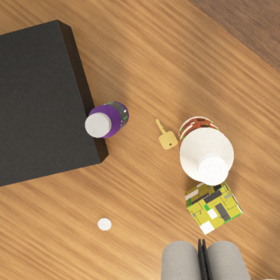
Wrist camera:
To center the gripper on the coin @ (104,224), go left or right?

left

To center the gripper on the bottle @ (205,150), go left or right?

right

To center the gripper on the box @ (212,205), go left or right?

right

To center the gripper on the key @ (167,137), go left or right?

left

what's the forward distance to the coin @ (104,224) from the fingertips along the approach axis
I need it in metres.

0.368

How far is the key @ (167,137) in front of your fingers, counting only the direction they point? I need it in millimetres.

369

